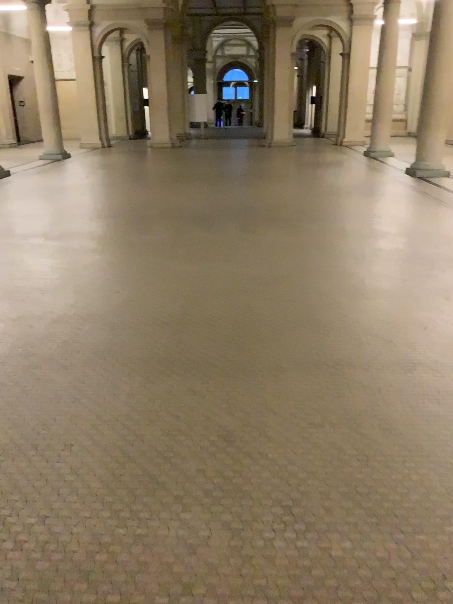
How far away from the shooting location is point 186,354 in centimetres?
320

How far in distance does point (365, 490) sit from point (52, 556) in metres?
1.22

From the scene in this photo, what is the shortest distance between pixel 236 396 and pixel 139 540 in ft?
3.39

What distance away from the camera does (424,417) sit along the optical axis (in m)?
2.51

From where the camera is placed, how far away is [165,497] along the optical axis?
201 centimetres

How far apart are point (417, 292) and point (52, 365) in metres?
2.92

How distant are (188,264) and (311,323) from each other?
1.68m

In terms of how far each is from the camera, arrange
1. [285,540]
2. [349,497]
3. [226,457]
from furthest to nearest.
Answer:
[226,457], [349,497], [285,540]

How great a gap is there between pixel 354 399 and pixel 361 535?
3.03 feet

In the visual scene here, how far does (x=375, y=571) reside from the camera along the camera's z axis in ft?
5.52

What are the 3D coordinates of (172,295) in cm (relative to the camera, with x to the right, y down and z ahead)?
(-44, 0, 415)

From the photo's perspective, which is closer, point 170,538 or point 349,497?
point 170,538

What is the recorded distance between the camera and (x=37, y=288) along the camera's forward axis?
4320 mm

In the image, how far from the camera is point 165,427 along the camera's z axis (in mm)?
2453

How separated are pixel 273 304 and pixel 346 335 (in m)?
0.71

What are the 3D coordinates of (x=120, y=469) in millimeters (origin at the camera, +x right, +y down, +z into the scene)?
(-455, 753, 2164)

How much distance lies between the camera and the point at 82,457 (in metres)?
2.24

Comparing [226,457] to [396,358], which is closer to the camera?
[226,457]

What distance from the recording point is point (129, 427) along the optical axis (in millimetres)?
2451

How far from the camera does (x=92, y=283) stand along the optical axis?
14.5ft

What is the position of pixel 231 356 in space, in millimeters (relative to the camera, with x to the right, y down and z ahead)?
(36, 384, 3158)

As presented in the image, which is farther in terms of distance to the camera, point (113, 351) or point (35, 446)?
point (113, 351)

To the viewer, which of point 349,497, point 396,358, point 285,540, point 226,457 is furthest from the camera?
point 396,358
